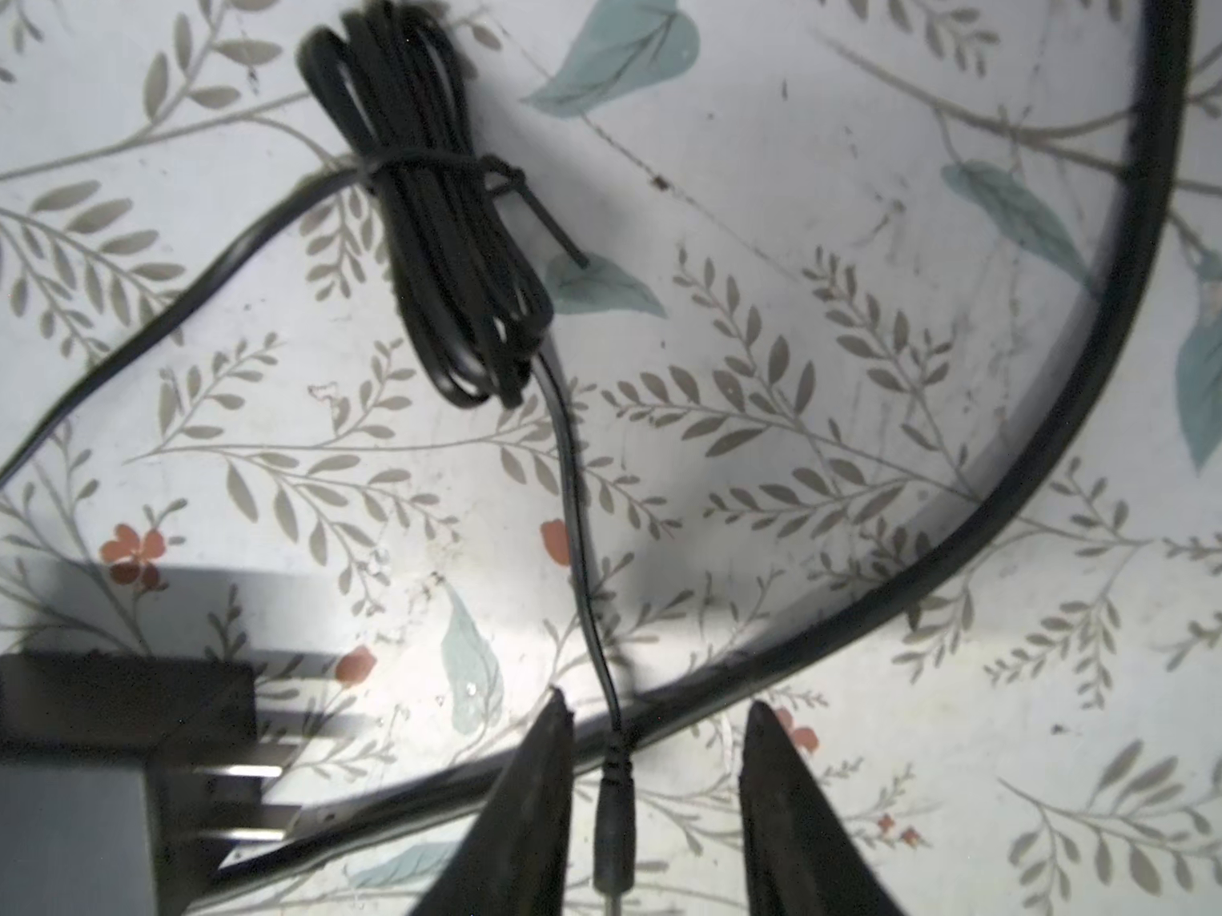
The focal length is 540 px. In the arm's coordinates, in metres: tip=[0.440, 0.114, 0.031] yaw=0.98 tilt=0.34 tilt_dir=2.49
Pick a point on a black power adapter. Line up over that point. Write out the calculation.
Black power adapter: pixel (58, 786)
Where the gripper would land: (650, 663)
Gap right in the picture ≈ -0.097 m
Gap up in the picture ≈ -0.005 m
Picture right, in the arm's axes = (cos(yaw), sin(yaw)) = (cos(0.98), sin(0.98)) = (0.557, 0.830)
Picture up, in the arm's axes = (-sin(yaw), cos(yaw)) = (-0.830, 0.557)
Move = gap right × picture right + gap up × picture up = -0.097 × (0.557, 0.830) + (-0.005) × (-0.830, 0.557) = (-0.050, -0.083) m
New position = tip + move = (0.440, 0.114) + (-0.050, -0.083) = (0.390, 0.031) m
Distance to move = √((-0.050)² + (-0.083)²) = 0.097 m
Lined up to begin with (within 0.02 m)? 0.097 ≥ 0.02, so no
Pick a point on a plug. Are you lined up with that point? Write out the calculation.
Plug: pixel (613, 829)
Where the gripper would land: (650, 663)
Gap right in the picture ≈ -0.007 m
Gap up in the picture ≈ -0.022 m
Picture right, in the arm's axes = (cos(yaw), sin(yaw)) = (cos(0.98), sin(0.98)) = (0.557, 0.830)
Picture up, in the arm's axes = (-sin(yaw), cos(yaw)) = (-0.830, 0.557)
Move = gap right × picture right + gap up × picture up = -0.007 × (0.557, 0.830) + (-0.022) × (-0.830, 0.557) = (0.014, -0.018) m
New position = tip + move = (0.440, 0.114) + (0.014, -0.018) = (0.454, 0.096) m
Distance to move = √(0.014² + (-0.018)²) = 0.023 m
Lined up (within 0.02 m)? 0.023 ≥ 0.02, so no
